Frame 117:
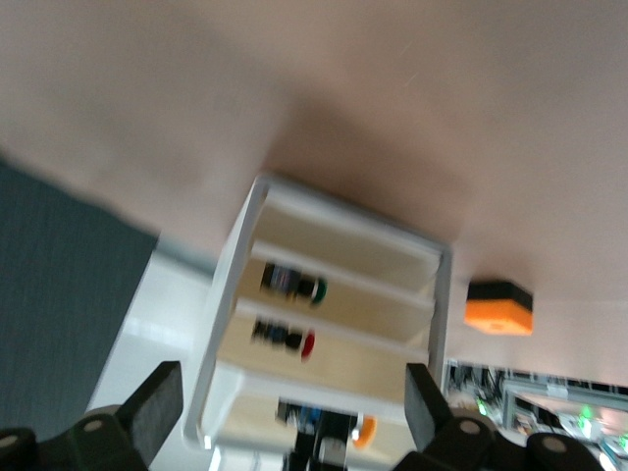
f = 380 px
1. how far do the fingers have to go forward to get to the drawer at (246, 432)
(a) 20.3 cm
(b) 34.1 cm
a
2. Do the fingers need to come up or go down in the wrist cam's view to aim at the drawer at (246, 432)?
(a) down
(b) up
a
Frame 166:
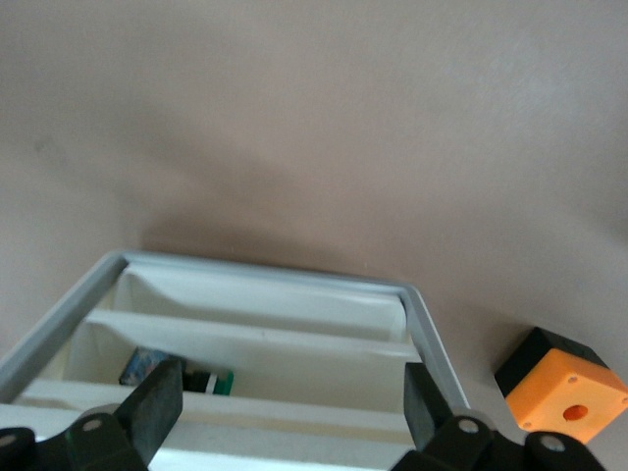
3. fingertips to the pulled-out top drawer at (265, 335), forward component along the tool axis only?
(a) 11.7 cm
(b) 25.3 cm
a
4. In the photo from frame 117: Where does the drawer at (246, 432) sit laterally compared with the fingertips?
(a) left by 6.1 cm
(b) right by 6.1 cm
a
